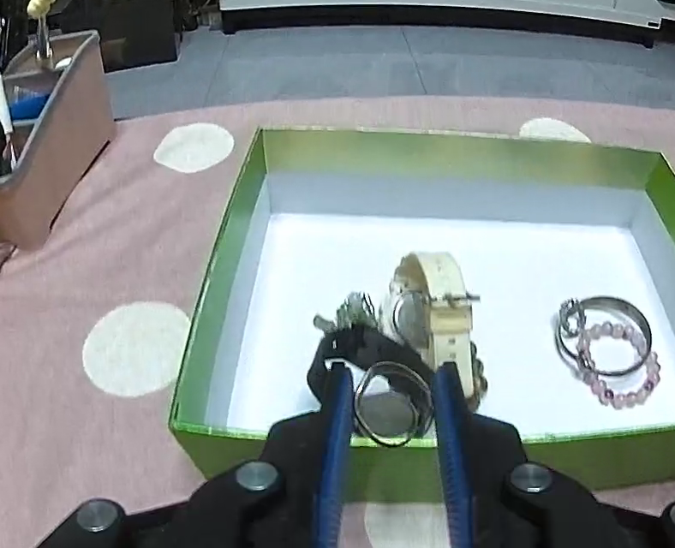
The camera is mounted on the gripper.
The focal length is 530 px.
the camera and the surface at (624, 415) less than 20 inches apart? Answer yes or no.
Yes.
how far away is the surface at (642, 247) from the camera in this shot
(Unit: inches)
13.2 inches.
Depth to the surface at (551, 17), please. (Unit: inches)
66.4 inches.
Relative to the camera, is the surface at (197, 387) farther off than the surface at (574, 35)? Answer yes or no.
No.
Which of the surface at (113, 86) and the surface at (618, 157) is the camera farther from?
The surface at (113, 86).
